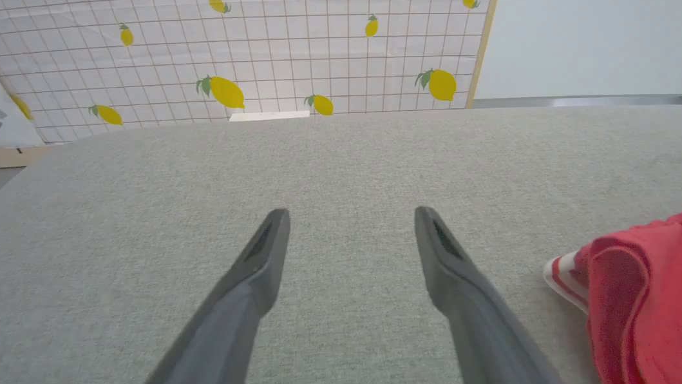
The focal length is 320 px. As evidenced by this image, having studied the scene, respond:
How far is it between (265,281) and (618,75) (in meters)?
1.491

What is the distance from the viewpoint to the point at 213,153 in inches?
12.27

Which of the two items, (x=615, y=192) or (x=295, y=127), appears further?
(x=295, y=127)

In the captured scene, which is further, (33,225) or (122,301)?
(33,225)

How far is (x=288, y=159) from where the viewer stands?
0.296 m

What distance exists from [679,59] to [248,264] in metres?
1.667

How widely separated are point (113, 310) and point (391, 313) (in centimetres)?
16.3

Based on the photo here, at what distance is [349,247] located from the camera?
20.8 centimetres

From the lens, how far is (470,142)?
313 mm

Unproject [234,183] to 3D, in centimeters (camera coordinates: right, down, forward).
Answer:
(-9.1, -0.7, 26.6)

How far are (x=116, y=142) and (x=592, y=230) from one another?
46.2cm

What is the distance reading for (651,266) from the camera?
12.6 centimetres

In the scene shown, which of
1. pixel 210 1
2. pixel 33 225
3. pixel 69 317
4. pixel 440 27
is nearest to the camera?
pixel 69 317

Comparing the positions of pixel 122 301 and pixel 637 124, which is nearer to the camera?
pixel 122 301

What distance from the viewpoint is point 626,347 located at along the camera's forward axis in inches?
5.27

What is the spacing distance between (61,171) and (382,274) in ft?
1.112

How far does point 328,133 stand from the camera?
34.4 centimetres

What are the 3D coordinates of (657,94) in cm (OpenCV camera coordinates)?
(121.0, -37.4, 115.2)

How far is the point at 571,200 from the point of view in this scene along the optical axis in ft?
0.787

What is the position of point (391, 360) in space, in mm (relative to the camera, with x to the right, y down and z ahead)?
(25, 84, 154)

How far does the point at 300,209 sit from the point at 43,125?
102.8cm

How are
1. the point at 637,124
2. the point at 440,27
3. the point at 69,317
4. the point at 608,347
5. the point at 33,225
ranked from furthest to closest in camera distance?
the point at 440,27 → the point at 637,124 → the point at 33,225 → the point at 69,317 → the point at 608,347

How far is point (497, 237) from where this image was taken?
0.211m
